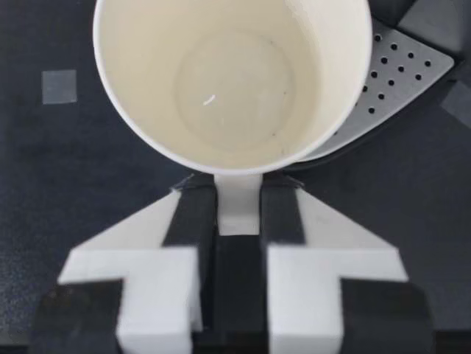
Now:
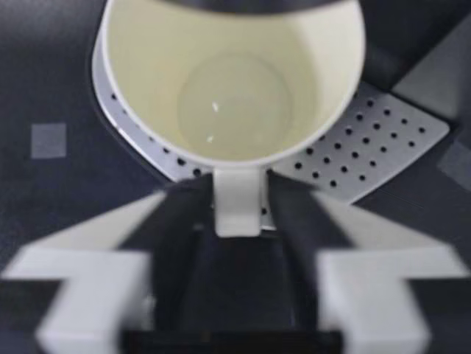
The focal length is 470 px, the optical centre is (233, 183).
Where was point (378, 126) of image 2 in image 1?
[386, 60]
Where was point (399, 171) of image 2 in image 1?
[406, 104]
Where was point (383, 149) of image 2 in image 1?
[390, 82]
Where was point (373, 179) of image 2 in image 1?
[381, 113]
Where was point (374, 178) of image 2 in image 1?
[382, 111]
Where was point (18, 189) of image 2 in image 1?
[30, 136]
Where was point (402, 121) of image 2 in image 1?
[409, 55]
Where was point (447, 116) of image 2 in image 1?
[451, 51]
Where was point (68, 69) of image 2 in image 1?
[77, 17]
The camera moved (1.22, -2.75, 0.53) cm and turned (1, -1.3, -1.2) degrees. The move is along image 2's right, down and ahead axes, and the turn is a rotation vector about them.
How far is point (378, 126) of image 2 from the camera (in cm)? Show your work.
Match in image 1: (386, 60)
Lens distortion: small
With the camera's turn undone = (386, 60) rotated by (-1, 1.3, 1.2) degrees = (400, 71)
Shift in y = 71 - 126 = -55 px
Pixels from centre = 71 - 183 = -112 px
Depth = (focal length * move down - pixels from centre * move ahead) / shift = (470 * (-2.75) - (-112) * 0.53) / (-55) = (-1292.5 - (-59.36)) / (-55) = -1233.14 / (-55) = 22.4 cm
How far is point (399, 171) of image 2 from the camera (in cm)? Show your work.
Match in image 1: (406, 104)
Lens distortion: small
With the camera's turn undone = (406, 104) rotated by (-1, 1.3, 1.2) degrees = (419, 116)
Shift in y = 116 - 171 = -55 px
Pixels from centre = 116 - 183 = -67 px
Depth = (focal length * move down - pixels from centre * move ahead) / shift = (470 * (-2.75) - (-67) * 0.53) / (-55) = (-1292.5 - (-35.51)) / (-55) = -1256.99 / (-55) = 22.9 cm
